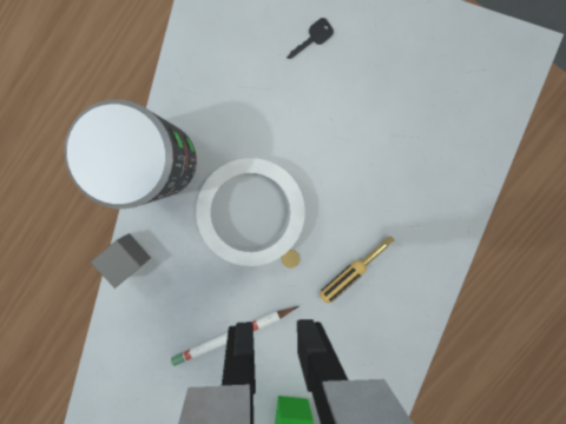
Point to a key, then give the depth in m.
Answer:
(315, 35), 0.316 m

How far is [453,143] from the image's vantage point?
0.34 m

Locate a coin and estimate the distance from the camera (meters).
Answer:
[290,259], 0.342 meters

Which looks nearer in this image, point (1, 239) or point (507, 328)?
point (1, 239)

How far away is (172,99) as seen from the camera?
1.024 ft

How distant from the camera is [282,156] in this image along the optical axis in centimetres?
33.0

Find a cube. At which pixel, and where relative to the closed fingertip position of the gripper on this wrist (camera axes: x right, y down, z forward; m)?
(120, 259), offset (-0.147, -0.018, 0.129)

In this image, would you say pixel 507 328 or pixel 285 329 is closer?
pixel 285 329

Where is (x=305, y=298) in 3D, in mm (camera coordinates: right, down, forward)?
(23, 91, 351)

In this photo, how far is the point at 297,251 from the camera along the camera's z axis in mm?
344

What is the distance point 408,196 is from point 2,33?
1.404 ft

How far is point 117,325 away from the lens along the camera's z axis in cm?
33.4

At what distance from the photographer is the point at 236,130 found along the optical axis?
0.32 meters

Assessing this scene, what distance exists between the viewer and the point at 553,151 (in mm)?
358

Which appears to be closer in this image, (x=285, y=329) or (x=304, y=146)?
(x=304, y=146)

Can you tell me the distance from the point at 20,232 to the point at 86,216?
7.2cm

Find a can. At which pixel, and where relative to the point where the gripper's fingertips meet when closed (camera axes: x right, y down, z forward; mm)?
[127, 154], offset (-100, -101, 46)

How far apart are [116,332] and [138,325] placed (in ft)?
0.08

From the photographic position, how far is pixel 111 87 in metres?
0.31

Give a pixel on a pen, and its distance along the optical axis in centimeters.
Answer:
[222, 338], 33.8 centimeters

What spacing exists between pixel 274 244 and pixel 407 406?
240mm

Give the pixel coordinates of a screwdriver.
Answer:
[351, 273]

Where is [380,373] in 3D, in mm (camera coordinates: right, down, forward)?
(103, 175, 370)
